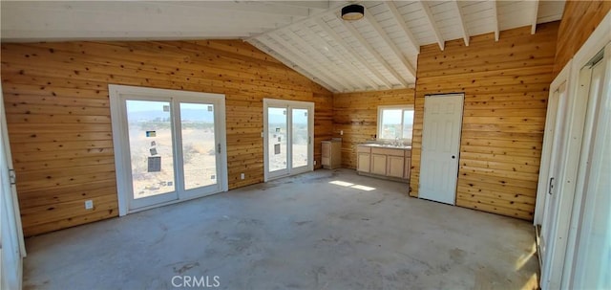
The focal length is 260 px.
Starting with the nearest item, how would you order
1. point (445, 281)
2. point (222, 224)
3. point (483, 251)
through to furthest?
point (445, 281) < point (483, 251) < point (222, 224)

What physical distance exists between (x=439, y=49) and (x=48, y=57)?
5.61 m

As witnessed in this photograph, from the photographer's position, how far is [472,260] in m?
2.74

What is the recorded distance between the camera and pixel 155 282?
2.37 m

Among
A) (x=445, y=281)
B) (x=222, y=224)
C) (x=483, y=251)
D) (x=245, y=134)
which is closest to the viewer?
(x=445, y=281)

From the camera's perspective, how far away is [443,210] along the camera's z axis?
4250 mm

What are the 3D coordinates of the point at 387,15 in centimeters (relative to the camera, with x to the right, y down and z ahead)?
(118, -186, 370)

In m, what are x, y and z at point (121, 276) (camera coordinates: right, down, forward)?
(-1.77, 1.26, 2.47)

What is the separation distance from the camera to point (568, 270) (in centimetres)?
158

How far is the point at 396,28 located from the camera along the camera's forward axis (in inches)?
158

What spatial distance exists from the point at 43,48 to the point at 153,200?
2.47m

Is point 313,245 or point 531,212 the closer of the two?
point 313,245

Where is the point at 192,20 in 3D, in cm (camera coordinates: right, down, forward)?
(-149, -164, 338)

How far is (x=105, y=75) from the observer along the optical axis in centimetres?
360

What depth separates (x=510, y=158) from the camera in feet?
12.9

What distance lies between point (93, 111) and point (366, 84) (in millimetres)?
5789

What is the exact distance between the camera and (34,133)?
3.17 m

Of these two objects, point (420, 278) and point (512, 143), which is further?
point (512, 143)

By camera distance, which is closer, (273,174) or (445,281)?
(445,281)

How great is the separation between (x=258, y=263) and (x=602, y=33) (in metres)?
3.10

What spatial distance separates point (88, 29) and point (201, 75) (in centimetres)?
180

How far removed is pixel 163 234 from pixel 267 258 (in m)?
1.55

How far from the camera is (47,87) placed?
126 inches
